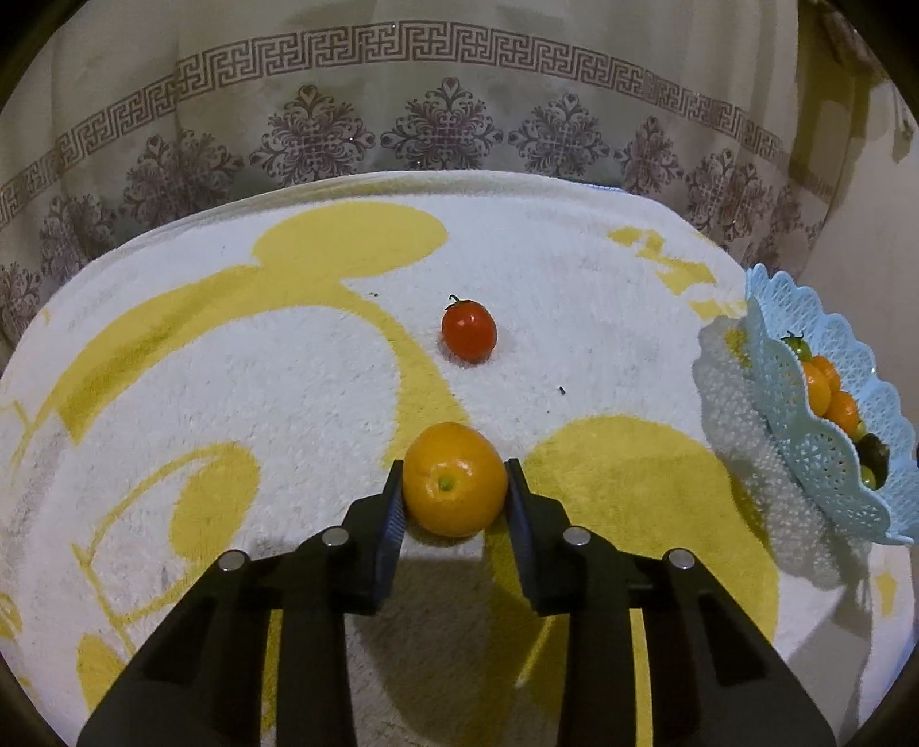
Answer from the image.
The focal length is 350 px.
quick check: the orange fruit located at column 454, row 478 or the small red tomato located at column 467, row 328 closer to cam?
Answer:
orange fruit
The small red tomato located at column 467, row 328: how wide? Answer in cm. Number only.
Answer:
2.6
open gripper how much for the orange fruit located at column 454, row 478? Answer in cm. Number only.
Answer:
3.1
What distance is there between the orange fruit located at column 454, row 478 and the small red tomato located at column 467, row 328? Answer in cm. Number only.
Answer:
8.1
